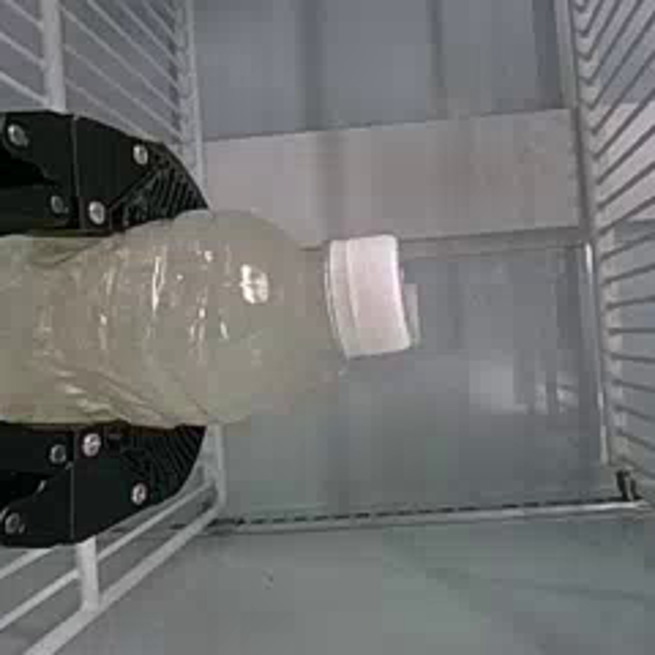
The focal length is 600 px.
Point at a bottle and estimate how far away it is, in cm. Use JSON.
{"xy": [165, 326], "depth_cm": 13.3}
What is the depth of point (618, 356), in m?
0.389
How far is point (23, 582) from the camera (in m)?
0.333
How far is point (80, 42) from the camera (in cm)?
42.1
